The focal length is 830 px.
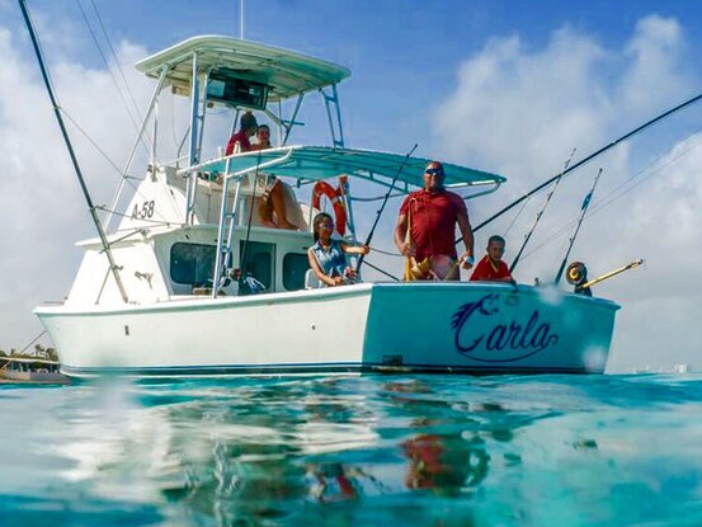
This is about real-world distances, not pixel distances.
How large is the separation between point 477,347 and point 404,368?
83 cm

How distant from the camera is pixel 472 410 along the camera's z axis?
16.5ft

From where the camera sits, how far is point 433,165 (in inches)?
378

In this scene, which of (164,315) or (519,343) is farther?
(164,315)

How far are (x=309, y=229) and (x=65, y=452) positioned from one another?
32.7ft

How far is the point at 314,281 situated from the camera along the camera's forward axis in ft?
36.4

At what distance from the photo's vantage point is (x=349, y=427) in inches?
171

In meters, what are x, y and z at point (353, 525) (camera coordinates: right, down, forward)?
(0.01, 0.80, 2.53)

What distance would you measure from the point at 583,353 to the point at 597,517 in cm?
735

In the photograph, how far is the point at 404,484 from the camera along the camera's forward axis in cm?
297

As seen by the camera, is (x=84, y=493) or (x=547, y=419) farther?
(x=547, y=419)

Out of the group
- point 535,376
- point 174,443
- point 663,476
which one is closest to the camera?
point 663,476

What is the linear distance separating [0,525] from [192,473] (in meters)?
0.77

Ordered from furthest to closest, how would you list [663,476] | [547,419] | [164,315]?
[164,315]
[547,419]
[663,476]

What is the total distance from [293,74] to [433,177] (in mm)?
4884

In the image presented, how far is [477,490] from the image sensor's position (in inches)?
116

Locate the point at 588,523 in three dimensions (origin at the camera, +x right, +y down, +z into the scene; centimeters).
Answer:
(75, 83, 261)

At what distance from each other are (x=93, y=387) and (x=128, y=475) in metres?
5.34

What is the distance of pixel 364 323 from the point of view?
28.7 ft

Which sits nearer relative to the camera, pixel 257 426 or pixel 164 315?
pixel 257 426

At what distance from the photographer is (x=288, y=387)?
24.6ft

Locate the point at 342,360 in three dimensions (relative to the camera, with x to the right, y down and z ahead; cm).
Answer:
(-10, 105, 898)

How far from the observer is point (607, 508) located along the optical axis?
2750 millimetres
